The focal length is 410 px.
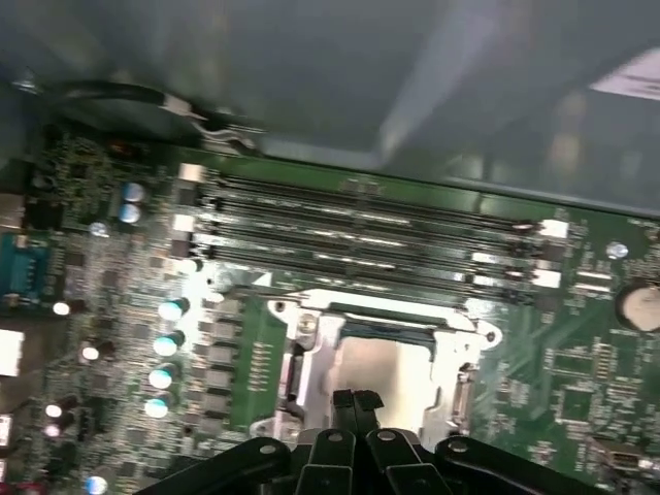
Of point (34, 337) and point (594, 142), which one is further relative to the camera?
point (34, 337)

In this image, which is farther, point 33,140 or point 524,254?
point 524,254

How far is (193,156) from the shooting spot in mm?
177

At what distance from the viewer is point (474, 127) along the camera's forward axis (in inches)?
4.33

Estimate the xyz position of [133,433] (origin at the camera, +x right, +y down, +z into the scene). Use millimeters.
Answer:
(-85, 79, 177)

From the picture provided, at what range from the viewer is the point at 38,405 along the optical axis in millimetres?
174

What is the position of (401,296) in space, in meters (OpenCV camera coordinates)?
(0.032, 0.019, 0.179)

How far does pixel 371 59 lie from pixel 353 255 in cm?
10.0

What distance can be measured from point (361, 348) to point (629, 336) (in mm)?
124

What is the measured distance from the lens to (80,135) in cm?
17.6

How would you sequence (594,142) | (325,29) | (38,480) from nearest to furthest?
(325,29)
(594,142)
(38,480)

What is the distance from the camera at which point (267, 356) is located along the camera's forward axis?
7.03 inches

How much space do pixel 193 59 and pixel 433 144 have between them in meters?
0.075

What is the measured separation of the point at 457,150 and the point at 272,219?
0.081 metres

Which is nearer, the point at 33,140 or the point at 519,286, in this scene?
the point at 33,140

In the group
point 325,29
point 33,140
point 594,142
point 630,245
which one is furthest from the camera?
point 630,245

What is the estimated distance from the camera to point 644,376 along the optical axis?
0.607 feet

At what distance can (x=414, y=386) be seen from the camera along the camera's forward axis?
173 millimetres

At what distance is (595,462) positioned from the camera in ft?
0.606

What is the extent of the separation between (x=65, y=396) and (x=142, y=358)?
37 millimetres

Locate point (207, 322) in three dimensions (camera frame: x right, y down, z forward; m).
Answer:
(-0.052, 0.030, 0.177)

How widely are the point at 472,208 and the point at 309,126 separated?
0.083m

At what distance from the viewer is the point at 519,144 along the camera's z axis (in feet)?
0.390
